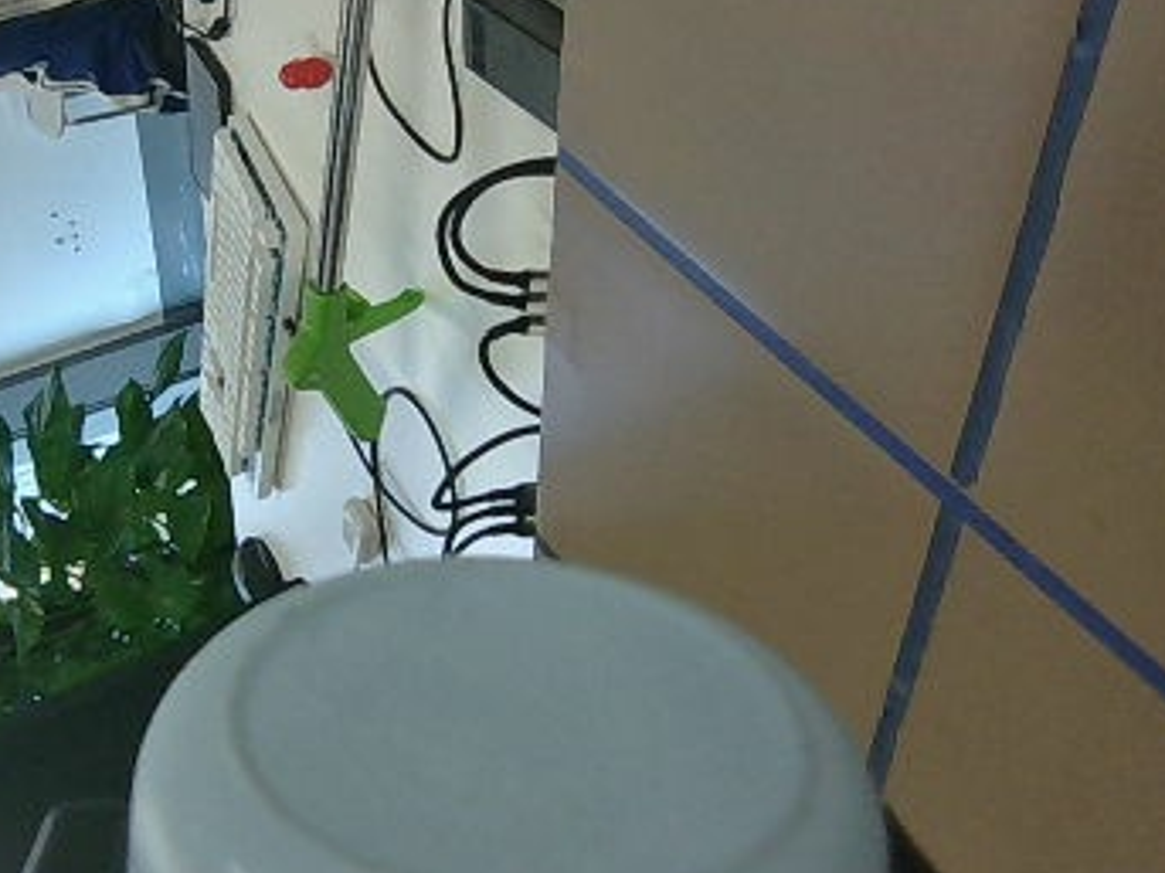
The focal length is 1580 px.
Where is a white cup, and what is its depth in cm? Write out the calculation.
Location: (504, 844)
Edge pixels: (130, 842), (884, 842)
Size in the image = 884 - 130 = 754 px
Actual size ≈ 5.6 cm
Depth = focal length × actual size / size in the image = 1580 × 5.6 / 754 = 11.7 cm
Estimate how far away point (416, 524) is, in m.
1.223
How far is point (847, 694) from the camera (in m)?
0.620
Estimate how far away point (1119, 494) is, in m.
0.458
